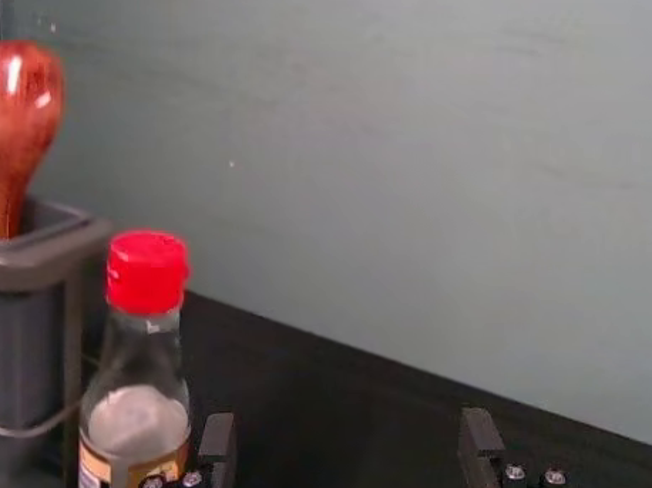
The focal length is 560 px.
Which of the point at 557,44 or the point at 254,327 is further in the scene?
the point at 557,44

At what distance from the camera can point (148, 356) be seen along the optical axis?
8.63 inches

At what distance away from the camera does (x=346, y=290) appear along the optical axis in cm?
80.9

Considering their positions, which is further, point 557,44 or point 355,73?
point 355,73

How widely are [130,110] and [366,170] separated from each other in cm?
36.8

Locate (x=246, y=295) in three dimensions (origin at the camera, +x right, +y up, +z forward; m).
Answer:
(-0.122, -0.078, 0.862)

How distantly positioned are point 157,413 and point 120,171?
70.4 centimetres

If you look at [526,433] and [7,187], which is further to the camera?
[526,433]

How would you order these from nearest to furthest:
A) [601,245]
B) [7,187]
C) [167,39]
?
[7,187] → [601,245] → [167,39]

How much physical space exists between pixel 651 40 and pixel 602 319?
1.086 ft

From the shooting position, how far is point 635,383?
2.374 ft

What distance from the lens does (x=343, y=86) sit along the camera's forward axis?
713 mm

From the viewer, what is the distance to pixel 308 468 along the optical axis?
35.9cm

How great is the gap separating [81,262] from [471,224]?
1.873 feet

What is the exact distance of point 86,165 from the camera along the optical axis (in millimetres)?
873

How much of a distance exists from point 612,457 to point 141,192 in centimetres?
70.4

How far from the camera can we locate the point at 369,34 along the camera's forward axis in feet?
2.242

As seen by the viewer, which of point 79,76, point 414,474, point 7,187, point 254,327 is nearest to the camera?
point 7,187

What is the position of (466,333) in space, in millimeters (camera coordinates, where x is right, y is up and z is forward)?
(190, -122, 773)

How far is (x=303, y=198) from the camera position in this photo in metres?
0.782

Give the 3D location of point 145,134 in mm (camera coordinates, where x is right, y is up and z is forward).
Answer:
(-269, 164, 823)

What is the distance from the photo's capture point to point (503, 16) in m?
0.633

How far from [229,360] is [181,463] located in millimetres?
200
